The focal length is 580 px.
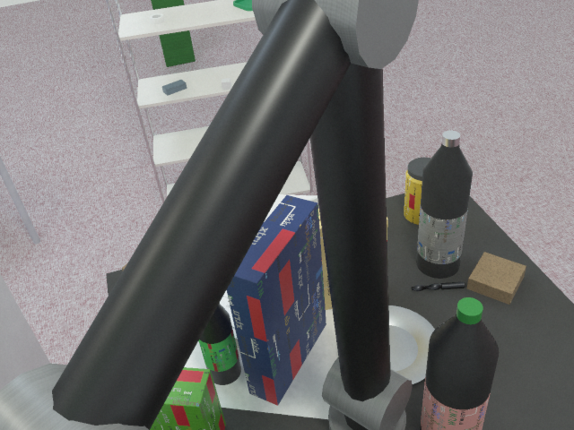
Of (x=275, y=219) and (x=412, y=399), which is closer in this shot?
(x=275, y=219)

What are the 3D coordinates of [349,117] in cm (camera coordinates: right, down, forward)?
(5.4, -8.5, 50.7)

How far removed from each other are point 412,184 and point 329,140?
2.466 feet

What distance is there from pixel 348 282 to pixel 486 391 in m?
0.272

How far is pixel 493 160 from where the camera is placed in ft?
8.294

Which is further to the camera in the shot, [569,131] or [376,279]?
[569,131]

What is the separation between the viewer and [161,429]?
2.874 ft

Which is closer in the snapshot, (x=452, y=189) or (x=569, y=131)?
(x=452, y=189)

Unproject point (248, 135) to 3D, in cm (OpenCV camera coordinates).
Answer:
(-2.7, -5.6, 40.8)

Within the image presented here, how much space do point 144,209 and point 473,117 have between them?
1.612 metres

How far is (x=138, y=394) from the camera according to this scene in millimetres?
376

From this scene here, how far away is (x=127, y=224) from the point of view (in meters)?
2.406

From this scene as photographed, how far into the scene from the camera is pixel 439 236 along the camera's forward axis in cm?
110.6

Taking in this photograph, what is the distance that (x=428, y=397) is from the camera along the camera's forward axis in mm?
812

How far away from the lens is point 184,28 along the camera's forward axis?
1.950 meters

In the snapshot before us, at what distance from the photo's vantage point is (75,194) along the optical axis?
2.605 m

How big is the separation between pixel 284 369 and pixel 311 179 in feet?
4.984
